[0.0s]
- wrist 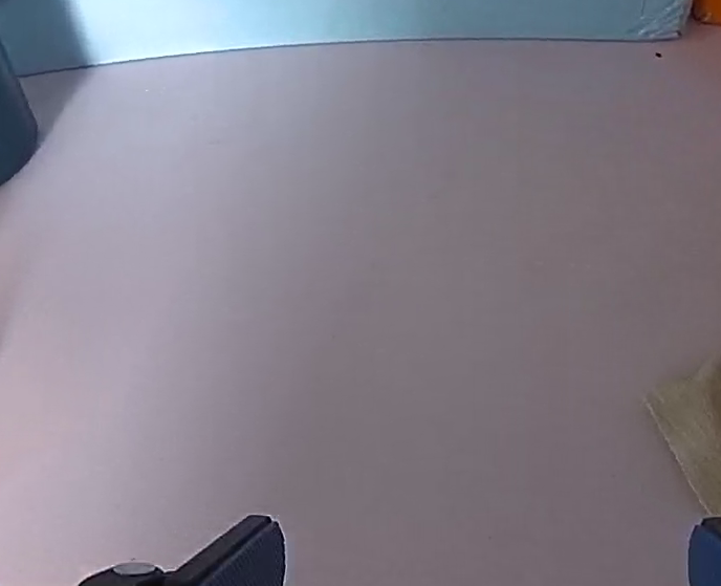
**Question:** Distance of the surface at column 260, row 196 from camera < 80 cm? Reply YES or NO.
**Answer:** YES

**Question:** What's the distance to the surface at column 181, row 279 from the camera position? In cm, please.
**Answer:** 29.2 cm

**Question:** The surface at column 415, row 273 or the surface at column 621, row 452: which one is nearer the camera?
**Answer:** the surface at column 621, row 452

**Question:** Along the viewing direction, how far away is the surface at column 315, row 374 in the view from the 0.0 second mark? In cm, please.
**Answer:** 26.0 cm

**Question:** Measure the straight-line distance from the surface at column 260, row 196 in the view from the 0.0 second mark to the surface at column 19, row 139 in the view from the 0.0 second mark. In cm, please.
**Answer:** 12.8 cm

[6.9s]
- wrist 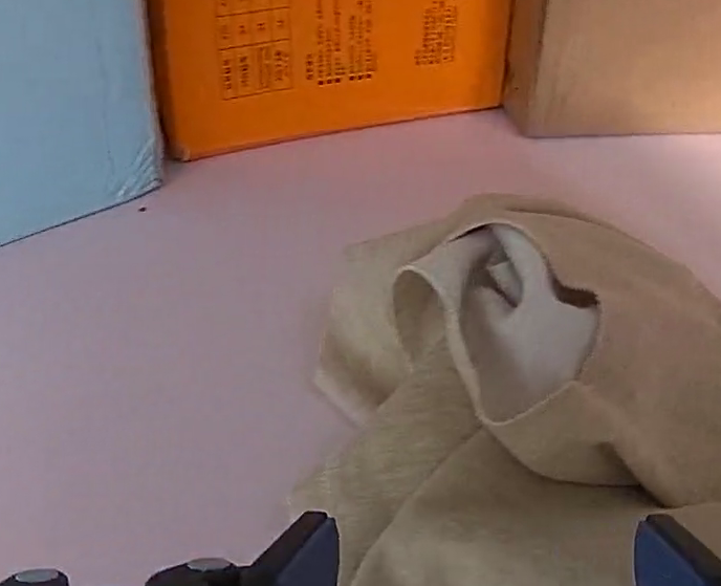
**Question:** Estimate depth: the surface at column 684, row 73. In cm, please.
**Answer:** 40.8 cm

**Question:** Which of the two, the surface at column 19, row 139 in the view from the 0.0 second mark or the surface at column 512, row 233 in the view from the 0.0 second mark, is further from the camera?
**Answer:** the surface at column 19, row 139 in the view from the 0.0 second mark

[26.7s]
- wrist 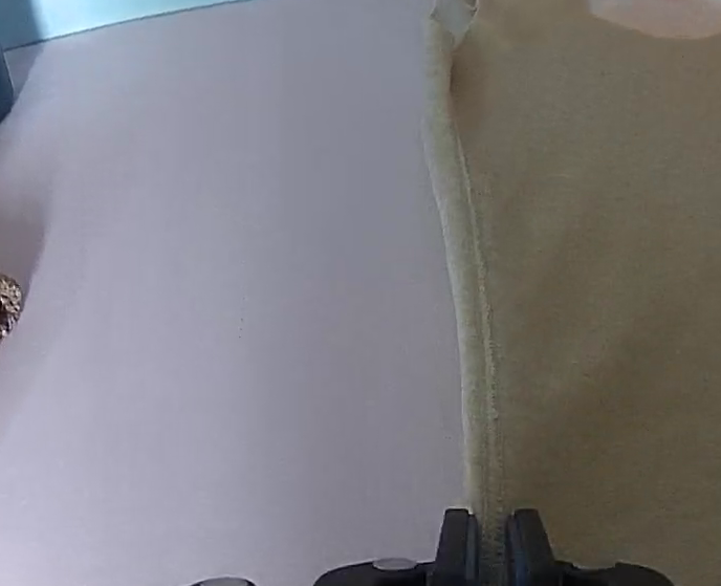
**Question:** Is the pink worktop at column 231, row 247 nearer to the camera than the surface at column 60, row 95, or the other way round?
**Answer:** the pink worktop at column 231, row 247

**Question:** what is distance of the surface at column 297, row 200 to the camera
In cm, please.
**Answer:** 31.9 cm

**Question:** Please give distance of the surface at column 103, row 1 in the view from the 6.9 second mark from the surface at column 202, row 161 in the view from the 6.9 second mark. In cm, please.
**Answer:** 11.6 cm

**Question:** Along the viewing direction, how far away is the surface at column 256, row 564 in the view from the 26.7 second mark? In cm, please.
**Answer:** 21.2 cm

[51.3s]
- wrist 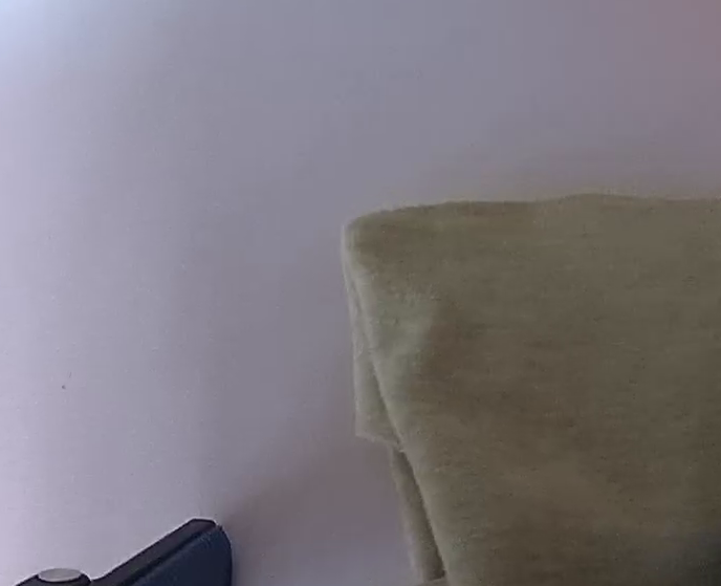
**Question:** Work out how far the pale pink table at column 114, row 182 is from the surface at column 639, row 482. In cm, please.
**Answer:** 16.0 cm

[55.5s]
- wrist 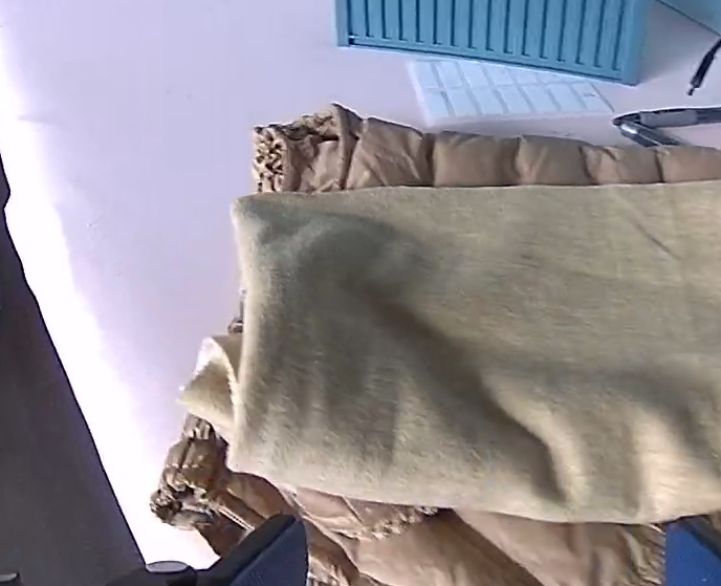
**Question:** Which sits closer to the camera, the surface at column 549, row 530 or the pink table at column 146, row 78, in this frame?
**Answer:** the surface at column 549, row 530

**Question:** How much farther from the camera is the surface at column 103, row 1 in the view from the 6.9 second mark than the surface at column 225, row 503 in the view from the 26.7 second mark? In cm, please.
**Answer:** 9.1 cm

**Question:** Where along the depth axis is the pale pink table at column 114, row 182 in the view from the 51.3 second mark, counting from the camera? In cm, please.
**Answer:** 21.2 cm

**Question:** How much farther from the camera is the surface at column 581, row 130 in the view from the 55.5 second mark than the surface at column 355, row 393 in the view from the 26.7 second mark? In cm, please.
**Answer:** 18.4 cm

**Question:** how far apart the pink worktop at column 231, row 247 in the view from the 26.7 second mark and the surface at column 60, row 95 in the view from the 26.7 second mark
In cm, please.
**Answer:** 16.1 cm

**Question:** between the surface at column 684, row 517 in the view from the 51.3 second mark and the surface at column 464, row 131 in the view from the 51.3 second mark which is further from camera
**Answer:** the surface at column 464, row 131 in the view from the 51.3 second mark

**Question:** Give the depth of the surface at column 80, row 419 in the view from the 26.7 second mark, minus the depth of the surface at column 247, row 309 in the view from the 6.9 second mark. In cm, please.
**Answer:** -6.5 cm

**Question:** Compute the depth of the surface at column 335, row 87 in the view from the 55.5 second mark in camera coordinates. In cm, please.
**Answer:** 49.6 cm

